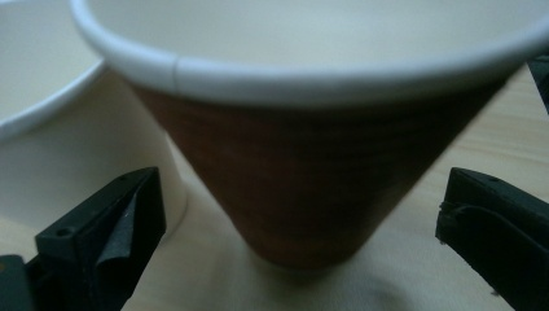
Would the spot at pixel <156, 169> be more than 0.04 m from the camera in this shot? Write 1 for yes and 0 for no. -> 1
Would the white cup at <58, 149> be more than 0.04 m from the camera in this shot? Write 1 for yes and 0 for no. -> 1
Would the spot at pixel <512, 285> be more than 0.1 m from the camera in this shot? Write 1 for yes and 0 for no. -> 0
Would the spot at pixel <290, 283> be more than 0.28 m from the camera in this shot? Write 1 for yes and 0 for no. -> 0
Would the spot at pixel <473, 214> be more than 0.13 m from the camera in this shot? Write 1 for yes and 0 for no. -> 0
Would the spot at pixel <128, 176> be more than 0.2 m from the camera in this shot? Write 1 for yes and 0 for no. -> 0
